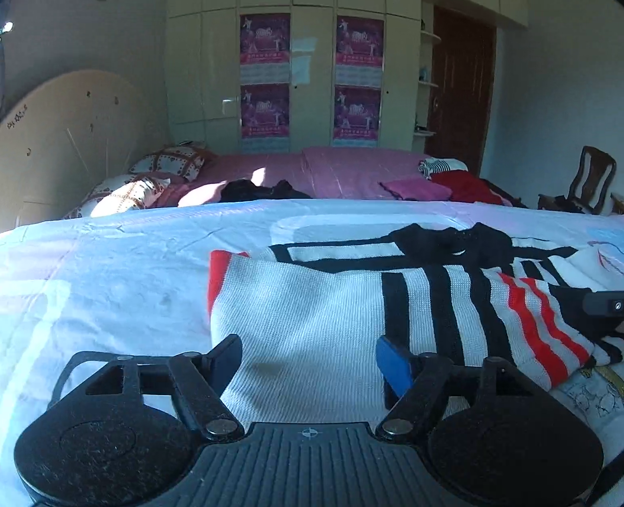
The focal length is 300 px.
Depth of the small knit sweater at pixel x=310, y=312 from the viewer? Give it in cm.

19.4 centimetres

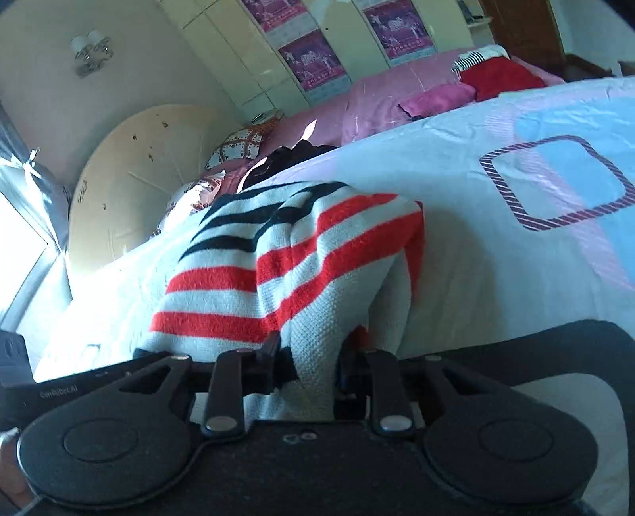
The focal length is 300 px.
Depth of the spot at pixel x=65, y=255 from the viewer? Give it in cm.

95.5 centimetres

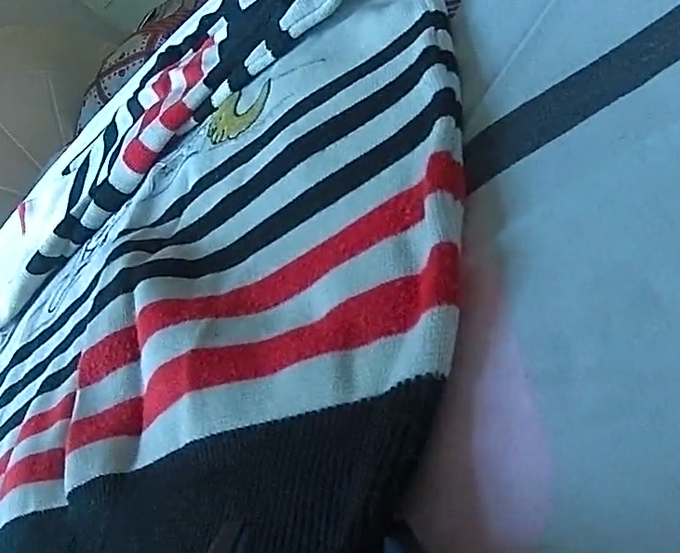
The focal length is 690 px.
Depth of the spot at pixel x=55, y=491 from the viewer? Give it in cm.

29.3 centimetres

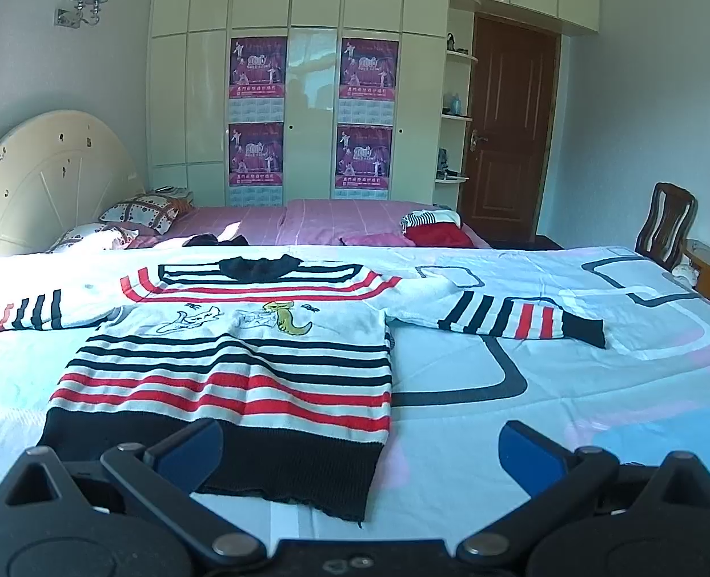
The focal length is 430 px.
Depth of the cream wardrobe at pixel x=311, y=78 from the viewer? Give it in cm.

264.7 centimetres

